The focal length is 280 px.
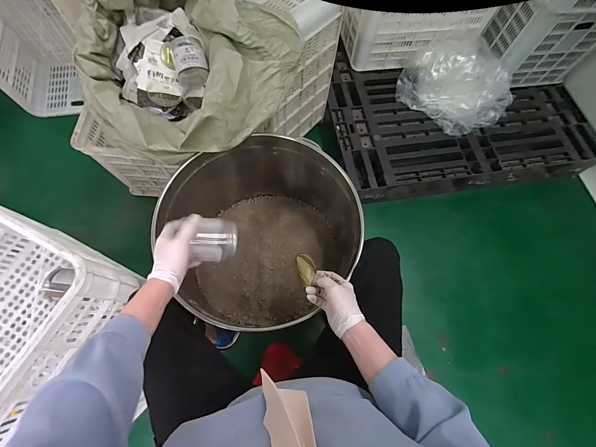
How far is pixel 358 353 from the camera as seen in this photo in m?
0.472

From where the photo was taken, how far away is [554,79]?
122.3 centimetres

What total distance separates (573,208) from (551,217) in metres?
0.079

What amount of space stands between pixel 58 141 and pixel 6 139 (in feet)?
0.662

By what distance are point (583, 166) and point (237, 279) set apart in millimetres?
1470

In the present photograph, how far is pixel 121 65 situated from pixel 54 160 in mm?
869

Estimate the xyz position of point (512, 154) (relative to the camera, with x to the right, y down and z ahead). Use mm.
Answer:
(874, -282, 1156)

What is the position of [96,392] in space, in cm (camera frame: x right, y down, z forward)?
(-23.6, 19.8, 33.2)

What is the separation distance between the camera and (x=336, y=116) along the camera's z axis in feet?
3.959

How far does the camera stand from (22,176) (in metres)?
1.359

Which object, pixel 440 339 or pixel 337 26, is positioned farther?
pixel 440 339

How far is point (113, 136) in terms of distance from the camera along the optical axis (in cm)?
80.2

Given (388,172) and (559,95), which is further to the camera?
(559,95)

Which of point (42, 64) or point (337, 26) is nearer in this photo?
point (337, 26)

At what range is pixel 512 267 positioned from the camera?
4.107 ft

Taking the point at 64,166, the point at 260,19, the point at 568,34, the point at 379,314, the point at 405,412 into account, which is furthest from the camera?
the point at 64,166

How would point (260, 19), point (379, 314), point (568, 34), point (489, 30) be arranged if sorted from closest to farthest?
point (379, 314), point (260, 19), point (568, 34), point (489, 30)

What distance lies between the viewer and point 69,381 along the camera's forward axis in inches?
12.66

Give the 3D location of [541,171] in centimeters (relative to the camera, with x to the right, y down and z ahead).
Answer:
(104.4, -22.1, 121.4)

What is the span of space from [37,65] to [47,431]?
161.4 centimetres

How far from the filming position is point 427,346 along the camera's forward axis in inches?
43.97

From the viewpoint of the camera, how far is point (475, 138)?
3.805 feet

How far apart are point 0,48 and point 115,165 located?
719 millimetres
